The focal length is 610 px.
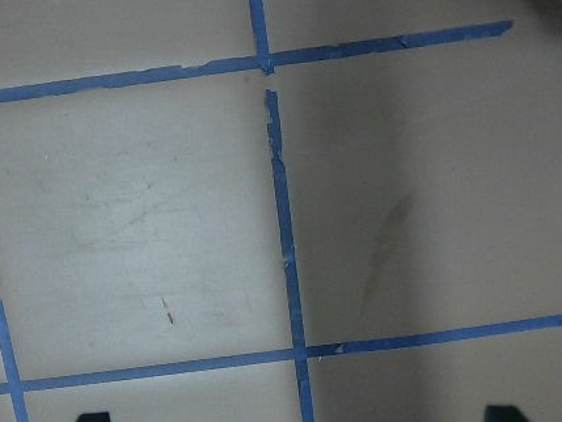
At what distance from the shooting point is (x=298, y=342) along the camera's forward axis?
0.50m

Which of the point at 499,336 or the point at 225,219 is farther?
the point at 499,336

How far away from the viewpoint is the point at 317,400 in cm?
51.6

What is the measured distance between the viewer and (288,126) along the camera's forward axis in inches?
18.25

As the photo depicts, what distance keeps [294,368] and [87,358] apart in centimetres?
17.2

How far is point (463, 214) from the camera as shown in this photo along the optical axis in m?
0.49

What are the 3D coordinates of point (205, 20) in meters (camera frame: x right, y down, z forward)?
(-0.056, -0.140, 0.442)

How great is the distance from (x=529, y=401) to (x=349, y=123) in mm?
285

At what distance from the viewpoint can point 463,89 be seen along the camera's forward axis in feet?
1.52

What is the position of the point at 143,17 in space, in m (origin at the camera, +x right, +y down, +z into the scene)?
(-0.101, -0.142, 0.439)

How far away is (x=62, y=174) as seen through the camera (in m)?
0.46

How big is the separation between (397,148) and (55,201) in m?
0.27

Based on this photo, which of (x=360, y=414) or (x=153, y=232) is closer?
(x=153, y=232)

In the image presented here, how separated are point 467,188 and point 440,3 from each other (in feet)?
0.46

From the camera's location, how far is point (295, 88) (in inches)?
18.01

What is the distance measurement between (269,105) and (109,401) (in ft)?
0.92

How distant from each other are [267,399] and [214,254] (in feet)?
0.44

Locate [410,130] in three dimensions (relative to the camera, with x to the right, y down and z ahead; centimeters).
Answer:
(9.9, -6.2, 46.9)

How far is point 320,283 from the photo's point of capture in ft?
1.62

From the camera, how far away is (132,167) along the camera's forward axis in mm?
464

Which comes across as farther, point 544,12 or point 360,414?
point 360,414
